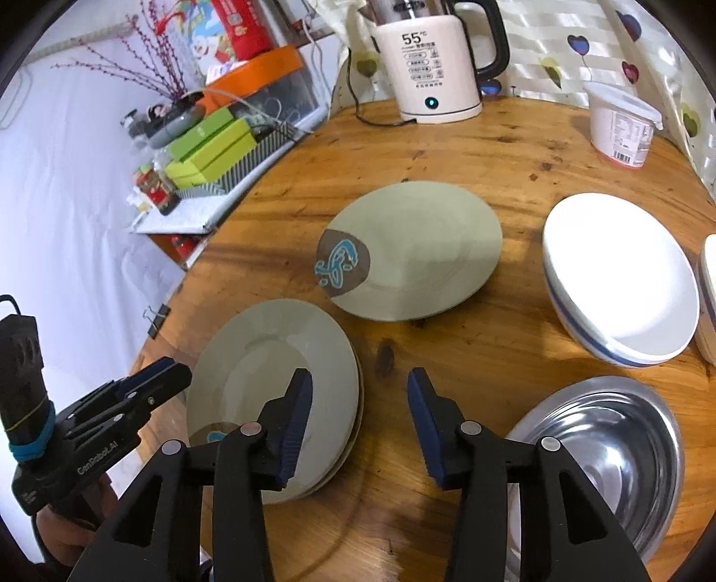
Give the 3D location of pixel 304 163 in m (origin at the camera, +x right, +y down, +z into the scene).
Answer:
(-0.085, -0.226, 0.396)

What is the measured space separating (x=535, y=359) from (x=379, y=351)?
10.4cm

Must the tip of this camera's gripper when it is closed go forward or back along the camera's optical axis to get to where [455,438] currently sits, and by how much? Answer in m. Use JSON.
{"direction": "back", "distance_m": 0.056}

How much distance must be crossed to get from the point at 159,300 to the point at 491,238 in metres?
1.230

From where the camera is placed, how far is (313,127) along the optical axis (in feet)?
1.877

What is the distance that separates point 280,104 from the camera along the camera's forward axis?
53.1cm

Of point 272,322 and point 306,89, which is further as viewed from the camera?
point 306,89

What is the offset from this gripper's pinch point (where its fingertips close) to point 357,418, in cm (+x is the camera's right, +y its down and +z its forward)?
(-0.1, 2.9, 2.0)

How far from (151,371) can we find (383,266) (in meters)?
0.206

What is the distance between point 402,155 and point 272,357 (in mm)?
285

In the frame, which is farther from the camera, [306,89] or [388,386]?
[306,89]

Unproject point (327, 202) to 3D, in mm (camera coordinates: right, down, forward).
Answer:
(-34, -119, 304)

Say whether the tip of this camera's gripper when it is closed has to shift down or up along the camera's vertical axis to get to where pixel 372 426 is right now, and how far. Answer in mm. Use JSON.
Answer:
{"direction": "down", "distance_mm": 39}

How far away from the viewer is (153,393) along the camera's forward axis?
0.134 meters

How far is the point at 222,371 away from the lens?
0.209 m

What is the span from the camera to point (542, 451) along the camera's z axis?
0.200 ft

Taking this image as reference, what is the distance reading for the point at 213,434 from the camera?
0.171 metres

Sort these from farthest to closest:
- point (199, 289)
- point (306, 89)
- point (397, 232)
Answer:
point (306, 89) → point (199, 289) → point (397, 232)

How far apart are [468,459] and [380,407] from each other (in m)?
0.101

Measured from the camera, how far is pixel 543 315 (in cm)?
15.4

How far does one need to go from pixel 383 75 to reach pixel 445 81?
280mm

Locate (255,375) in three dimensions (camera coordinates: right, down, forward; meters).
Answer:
(-0.081, 0.056, 0.203)

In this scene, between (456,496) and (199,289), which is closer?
(456,496)

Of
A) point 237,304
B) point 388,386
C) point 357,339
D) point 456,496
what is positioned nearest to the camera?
point 456,496

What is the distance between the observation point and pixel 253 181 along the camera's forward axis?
19.07 inches

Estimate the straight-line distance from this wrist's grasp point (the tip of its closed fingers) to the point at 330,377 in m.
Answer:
0.043

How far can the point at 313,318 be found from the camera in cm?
19.1
